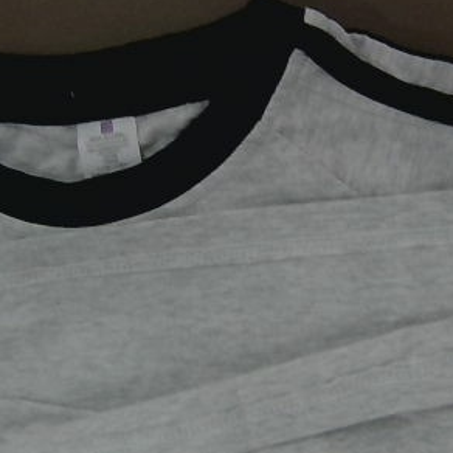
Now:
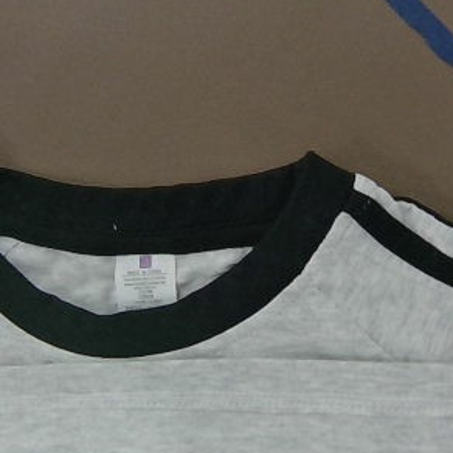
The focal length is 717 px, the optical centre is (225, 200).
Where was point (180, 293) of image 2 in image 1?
[144, 154]
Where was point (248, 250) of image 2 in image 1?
[207, 103]
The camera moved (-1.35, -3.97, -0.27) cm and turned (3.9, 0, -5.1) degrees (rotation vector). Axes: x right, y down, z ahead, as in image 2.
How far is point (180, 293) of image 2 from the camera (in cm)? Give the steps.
In image 1: (144, 154)
Lens distortion: small
Without the rotation = (144, 154) rotated by (-3.9, 0, 5.1) degrees = (146, 196)
Shift in y = 196 - 293 = -97 px
Pixels from centre = 196 - 200 = -4 px
Depth = (focal length * move down - pixels from centre * move ahead) / shift = (717 * (-3.97) - (-4) * (-0.27)) / (-97) = (-2846.49 - 1.08) / (-97) = -2847.57 / (-97) = 29.4 cm
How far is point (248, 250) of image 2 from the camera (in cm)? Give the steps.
In image 1: (207, 103)
Lens distortion: small
Without the rotation = (207, 103) rotated by (-3.9, 0, 5.1) degrees = (214, 151)
Shift in y = 151 - 250 = -99 px
Pixels from centre = 151 - 200 = -49 px
Depth = (focal length * move down - pixels from centre * move ahead) / shift = (717 * (-3.97) - (-49) * (-0.27)) / (-99) = (-2846.49 - 13.23) / (-99) = -2859.72 / (-99) = 28.9 cm
